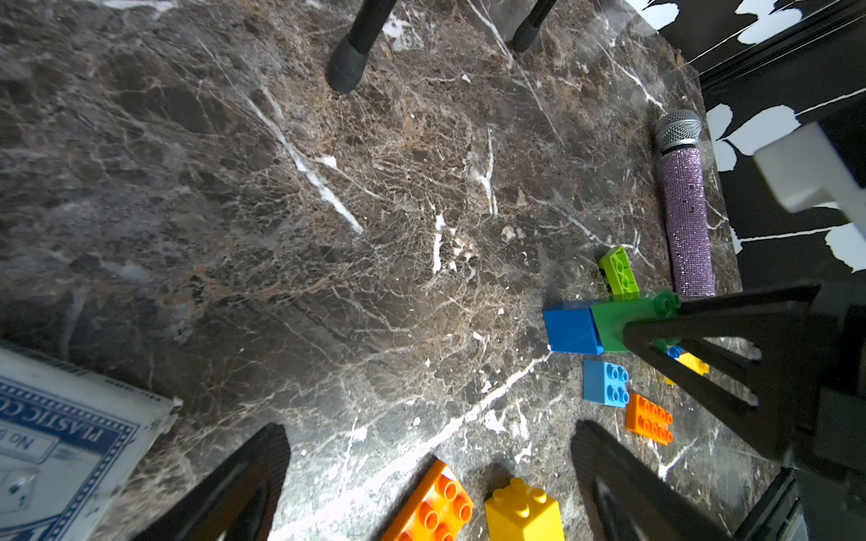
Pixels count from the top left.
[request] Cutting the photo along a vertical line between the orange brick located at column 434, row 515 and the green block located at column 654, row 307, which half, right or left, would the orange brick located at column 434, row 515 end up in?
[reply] left
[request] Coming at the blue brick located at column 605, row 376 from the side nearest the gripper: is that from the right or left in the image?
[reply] left
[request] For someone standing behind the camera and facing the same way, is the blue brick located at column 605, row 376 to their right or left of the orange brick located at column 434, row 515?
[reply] right
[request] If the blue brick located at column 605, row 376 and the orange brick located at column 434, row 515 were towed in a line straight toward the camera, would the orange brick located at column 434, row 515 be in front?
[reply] yes
